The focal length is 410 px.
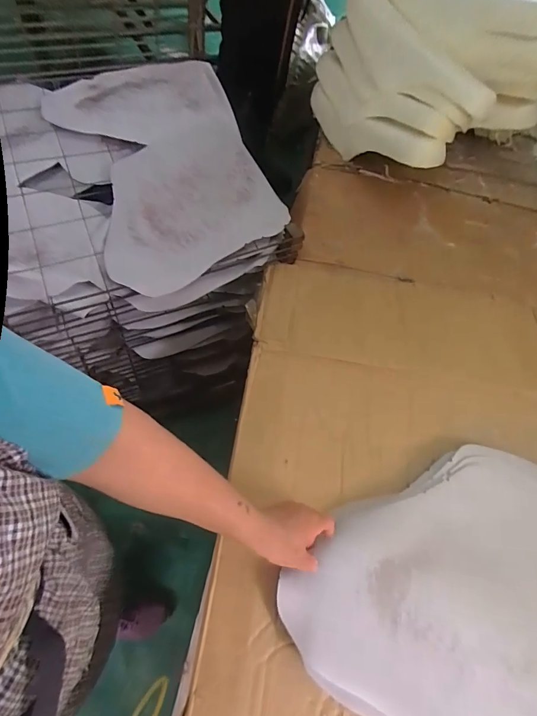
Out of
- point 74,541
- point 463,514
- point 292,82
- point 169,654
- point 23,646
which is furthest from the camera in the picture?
point 292,82

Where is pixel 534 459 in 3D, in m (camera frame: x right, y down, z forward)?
(0.446, 0.171, 0.683)

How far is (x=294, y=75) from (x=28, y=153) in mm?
1730

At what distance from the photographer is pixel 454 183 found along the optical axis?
111.6 centimetres

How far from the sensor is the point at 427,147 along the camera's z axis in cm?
95.2

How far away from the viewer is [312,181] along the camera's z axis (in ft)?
3.500

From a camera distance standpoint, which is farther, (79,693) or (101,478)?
(79,693)

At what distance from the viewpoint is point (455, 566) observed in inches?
21.29

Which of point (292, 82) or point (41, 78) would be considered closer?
point (41, 78)

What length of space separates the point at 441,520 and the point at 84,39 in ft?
4.199

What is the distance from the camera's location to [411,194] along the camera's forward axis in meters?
1.081

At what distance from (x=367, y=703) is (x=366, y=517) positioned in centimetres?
20.6

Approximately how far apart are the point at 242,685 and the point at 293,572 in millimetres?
137

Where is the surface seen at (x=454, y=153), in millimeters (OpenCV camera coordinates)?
(521, -571, 1138)

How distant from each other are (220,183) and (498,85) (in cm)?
73.6

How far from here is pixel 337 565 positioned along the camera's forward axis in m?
0.535

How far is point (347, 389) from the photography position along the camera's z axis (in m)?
0.741

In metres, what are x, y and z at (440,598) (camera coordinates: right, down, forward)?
(0.220, 0.307, 0.520)

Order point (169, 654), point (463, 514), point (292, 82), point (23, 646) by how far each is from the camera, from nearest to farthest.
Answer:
1. point (23, 646)
2. point (463, 514)
3. point (169, 654)
4. point (292, 82)

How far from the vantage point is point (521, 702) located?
469mm

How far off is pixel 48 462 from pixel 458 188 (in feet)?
3.872

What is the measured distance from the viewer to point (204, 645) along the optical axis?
511mm

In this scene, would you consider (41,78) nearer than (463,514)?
No
